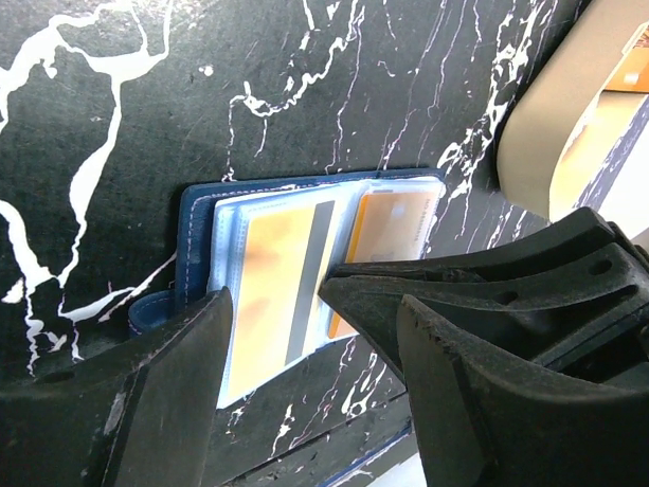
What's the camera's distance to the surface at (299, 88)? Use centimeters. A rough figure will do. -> 15 centimetres
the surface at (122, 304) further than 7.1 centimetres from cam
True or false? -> true
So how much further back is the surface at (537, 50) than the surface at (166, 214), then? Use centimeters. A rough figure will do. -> 13 centimetres
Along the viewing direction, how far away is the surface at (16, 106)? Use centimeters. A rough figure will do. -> 9 centimetres
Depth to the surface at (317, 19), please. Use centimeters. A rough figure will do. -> 14 centimetres
